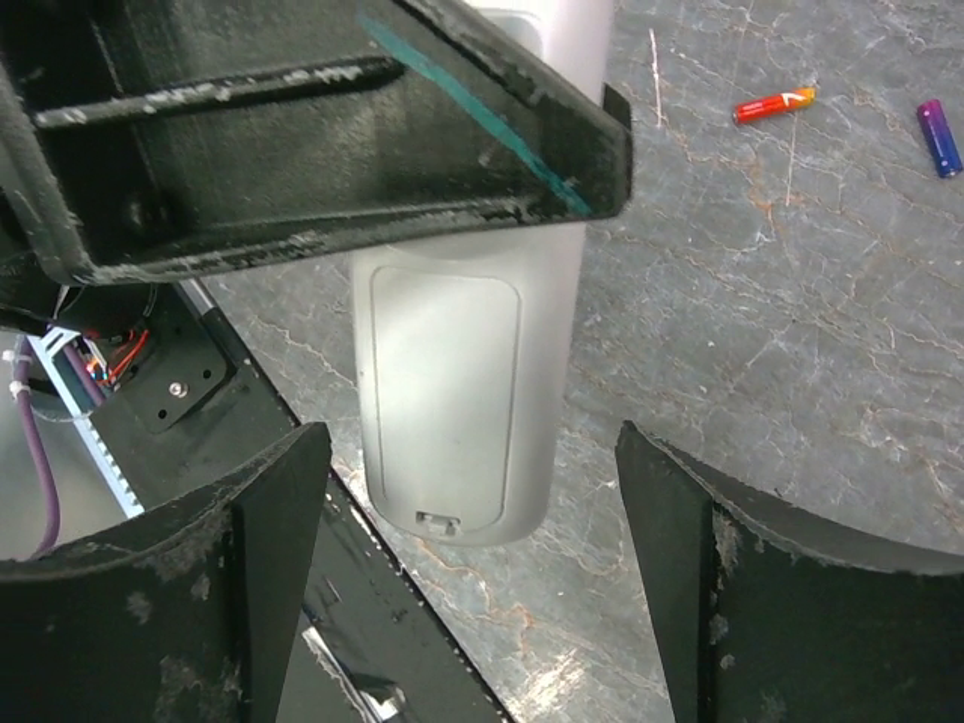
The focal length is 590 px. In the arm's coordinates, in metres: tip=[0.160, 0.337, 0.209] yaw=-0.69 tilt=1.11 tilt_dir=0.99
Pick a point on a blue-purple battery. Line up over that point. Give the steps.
Blue-purple battery: pixel (939, 137)
Where the gripper would land: (470, 434)
Gap right in the picture ≈ 0.222 m
Gap up in the picture ≈ 0.171 m
Picture right, in the arm's axes = (cos(yaw), sin(yaw)) = (cos(-0.69), sin(-0.69)) = (0.771, -0.637)
Picture up, in the arm's axes = (-sin(yaw), cos(yaw)) = (0.637, 0.771)
Move = gap right × picture right + gap up × picture up = 0.222 × (0.771, -0.637) + 0.171 × (0.637, 0.771) = (0.280, -0.010) m
Goal = tip + move = (0.160, 0.337) + (0.280, -0.010) = (0.440, 0.327) m
Length of the move = √(0.280² + (-0.010)²) = 0.280 m
Already lined up (within 0.02 m)? 0.280 ≥ 0.02, so no
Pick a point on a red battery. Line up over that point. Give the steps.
Red battery: pixel (773, 104)
Where the gripper would land: (470, 434)
Gap right in the picture ≈ 0.142 m
Gap up in the picture ≈ 0.202 m
Picture right, in the arm's axes = (cos(yaw), sin(yaw)) = (cos(-0.69), sin(-0.69)) = (0.771, -0.637)
Picture up, in the arm's axes = (-sin(yaw), cos(yaw)) = (0.637, 0.771)
Move = gap right × picture right + gap up × picture up = 0.142 × (0.771, -0.637) + 0.202 × (0.637, 0.771) = (0.238, 0.065) m
Goal = tip + move = (0.160, 0.337) + (0.238, 0.065) = (0.398, 0.402) m
Length of the move = √(0.238² + 0.065²) = 0.247 m
Already lined up (within 0.02 m)? 0.247 ≥ 0.02, so no
